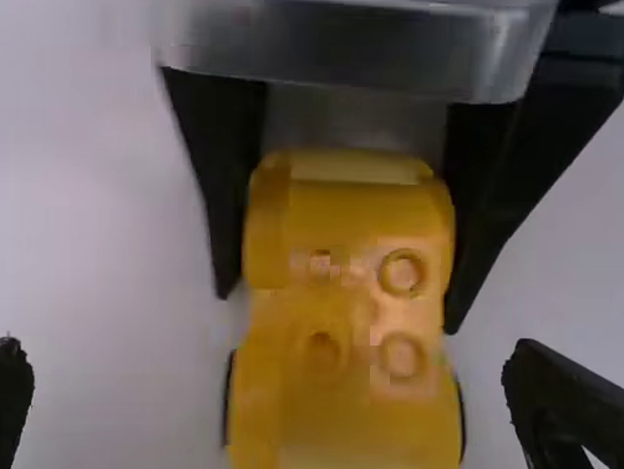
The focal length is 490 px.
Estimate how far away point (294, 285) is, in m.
0.13
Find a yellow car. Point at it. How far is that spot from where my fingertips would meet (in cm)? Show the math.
Where the fingertips would meet: at (263, 367), depth: about 9.5 cm
Yellow car: at (350, 323), depth: about 12.0 cm
Ahead = object depth - fingertip depth = 12.0 - 9.5 = 2.5 cm
Right of the fingertips: about 2.2 cm
Down from the fingertips: about -0.2 cm
Distance = sqrt(ahead^2 + right^2 + down^2) = sqrt(2.5^2 + 2.2^2 + (-0.2)^2) = 3.3 cm
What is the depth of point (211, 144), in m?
0.12
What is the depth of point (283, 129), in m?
0.18
